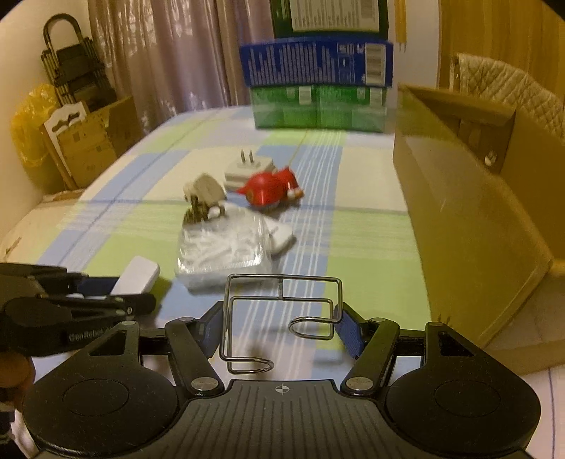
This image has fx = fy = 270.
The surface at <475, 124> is 88 millimetres above the table.
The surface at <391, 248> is 0 millimetres above the table.
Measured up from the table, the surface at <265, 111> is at 42 millimetres.
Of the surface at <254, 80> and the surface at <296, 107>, the surface at <254, 80> is higher.
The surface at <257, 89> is 91 millimetres above the table.
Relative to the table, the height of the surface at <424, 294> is 0 millimetres.
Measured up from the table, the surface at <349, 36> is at 193 millimetres.
